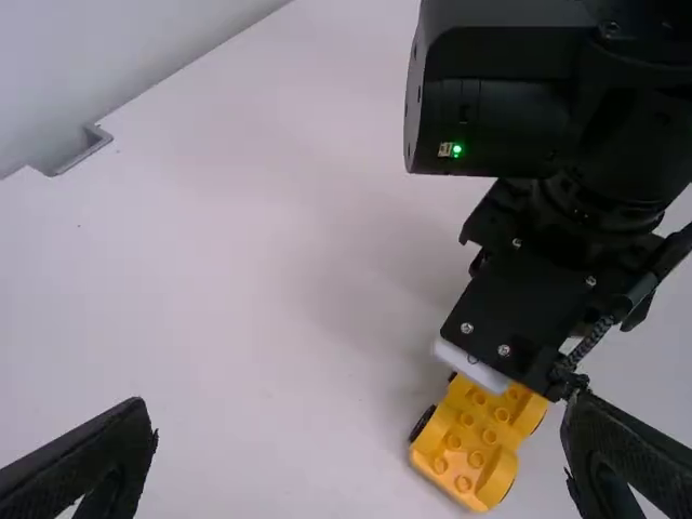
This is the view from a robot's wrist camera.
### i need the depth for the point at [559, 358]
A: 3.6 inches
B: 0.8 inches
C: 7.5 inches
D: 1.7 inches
C

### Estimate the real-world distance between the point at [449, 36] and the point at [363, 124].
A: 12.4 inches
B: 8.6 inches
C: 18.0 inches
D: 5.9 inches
A

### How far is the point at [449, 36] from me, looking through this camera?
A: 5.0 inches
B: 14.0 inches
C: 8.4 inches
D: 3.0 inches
A

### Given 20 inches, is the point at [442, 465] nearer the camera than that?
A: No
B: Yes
B

